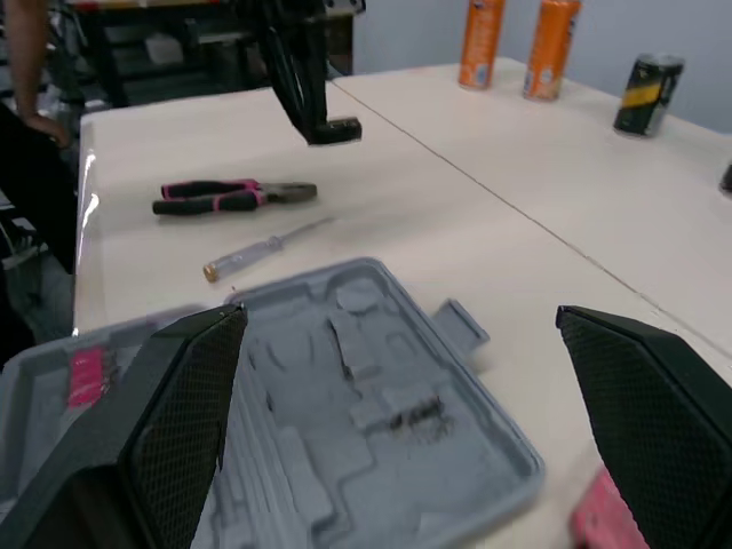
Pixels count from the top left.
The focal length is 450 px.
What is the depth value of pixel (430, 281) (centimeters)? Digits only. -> 34.7
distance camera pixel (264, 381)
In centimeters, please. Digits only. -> 26.6
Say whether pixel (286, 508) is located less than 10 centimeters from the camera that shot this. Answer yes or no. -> no
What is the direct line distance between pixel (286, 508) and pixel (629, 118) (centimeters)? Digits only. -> 61.1
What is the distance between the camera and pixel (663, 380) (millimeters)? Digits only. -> 67
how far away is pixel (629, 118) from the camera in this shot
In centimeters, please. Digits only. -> 57.3
